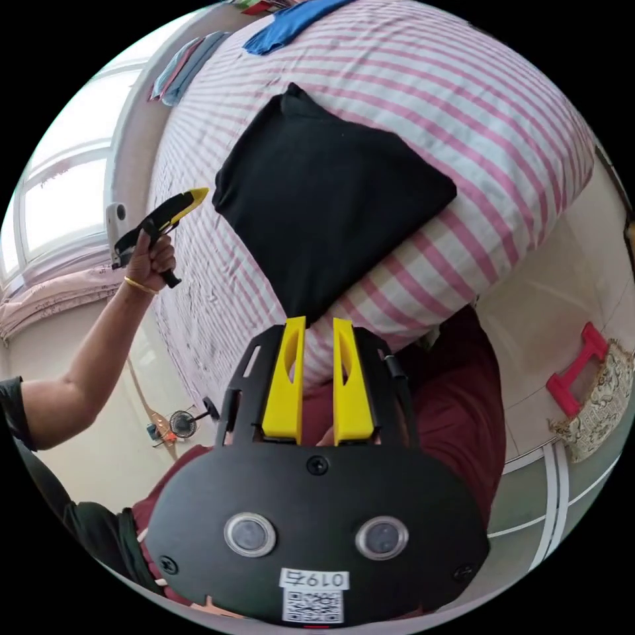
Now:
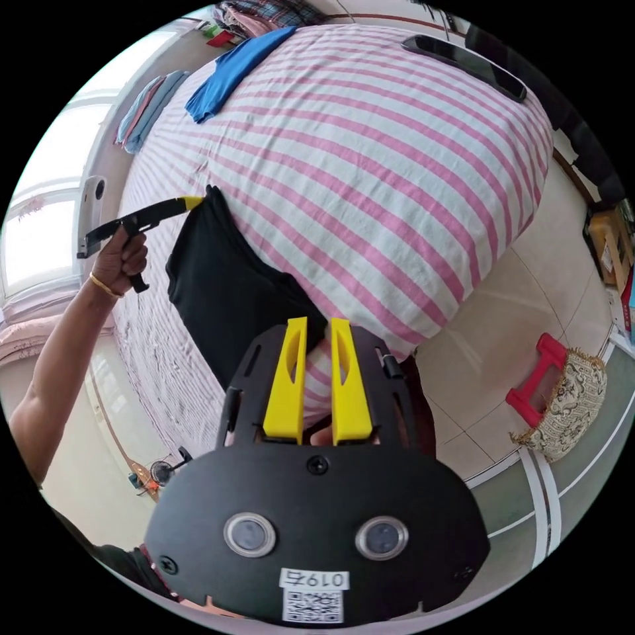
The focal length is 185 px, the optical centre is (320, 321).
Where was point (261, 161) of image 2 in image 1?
[356, 65]
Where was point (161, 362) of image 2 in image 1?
[195, 300]
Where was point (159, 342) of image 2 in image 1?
[196, 274]
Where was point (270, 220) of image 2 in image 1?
[372, 103]
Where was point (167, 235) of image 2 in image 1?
[221, 150]
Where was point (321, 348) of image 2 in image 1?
[442, 221]
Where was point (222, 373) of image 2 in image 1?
[284, 275]
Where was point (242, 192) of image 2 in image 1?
[332, 88]
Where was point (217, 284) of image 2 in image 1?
[298, 161]
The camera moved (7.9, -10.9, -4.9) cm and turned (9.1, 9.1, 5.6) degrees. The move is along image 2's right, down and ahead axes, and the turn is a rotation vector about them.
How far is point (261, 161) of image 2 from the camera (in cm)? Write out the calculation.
Same point in image 1: (356, 65)
Lens distortion: too large to triangulate
Estimated depth ≈ 19.4 cm
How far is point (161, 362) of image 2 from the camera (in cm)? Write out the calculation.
Same point in image 1: (195, 300)
Lens distortion: too large to triangulate
Estimated depth ≈ 59.2 cm
